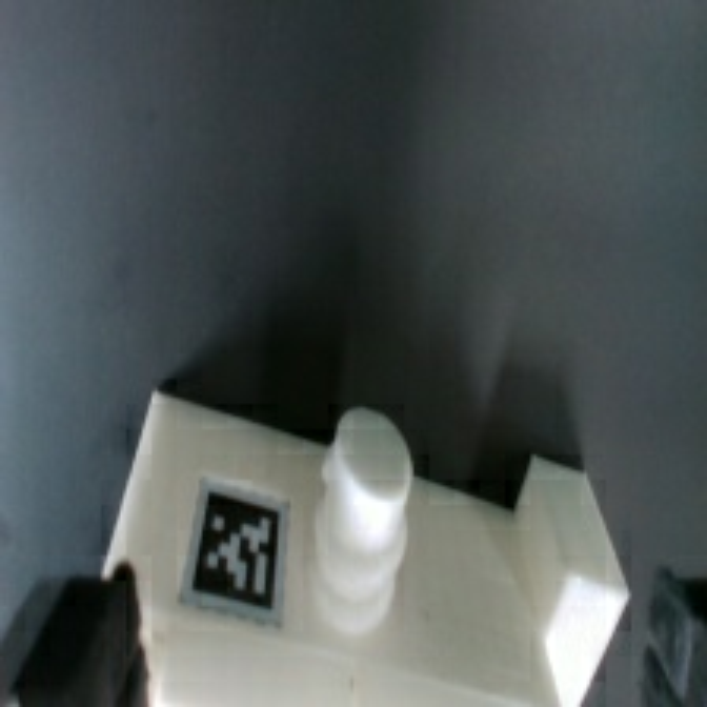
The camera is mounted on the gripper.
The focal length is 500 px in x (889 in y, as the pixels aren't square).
How do pixel (683,525) and pixel (493,670) compare, which is closer to the camera?
[a] pixel (683,525)
[b] pixel (493,670)
b
Measure pixel (7,276) to pixel (48,273), straight line. (Unit: mm)
11 millimetres
In this picture, how far from the camera is pixel (7,276)?
[a] 218 millimetres
[b] 138 millimetres
b
Give me the depth of pixel (437,190).
[a] 136 millimetres
[b] 90 millimetres
[c] 60 millimetres
a
Find the distance between pixel (48,273) and the camera.
[a] 1002 millimetres
[b] 267 millimetres
[c] 517 millimetres
[d] 138 millimetres
d
